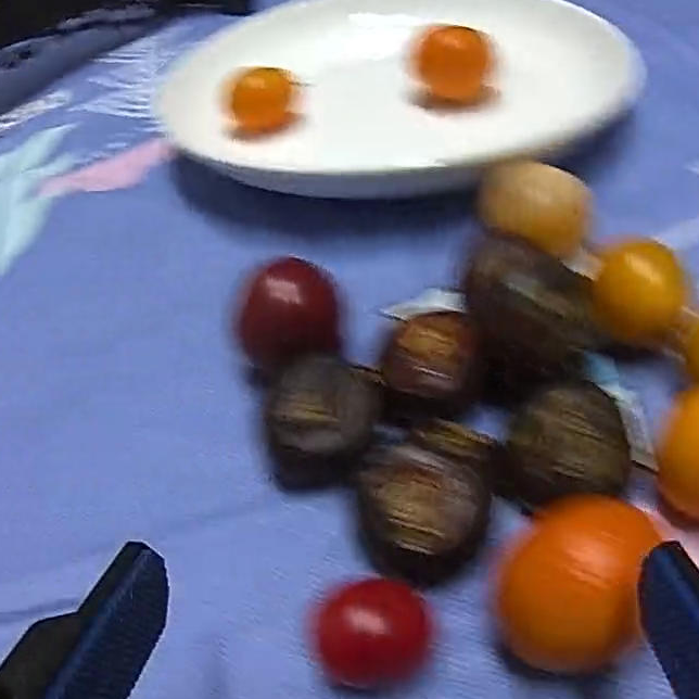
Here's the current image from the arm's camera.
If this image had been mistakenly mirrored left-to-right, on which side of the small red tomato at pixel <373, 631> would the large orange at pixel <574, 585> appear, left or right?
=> Left.
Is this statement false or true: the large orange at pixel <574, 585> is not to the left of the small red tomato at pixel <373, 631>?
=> True.
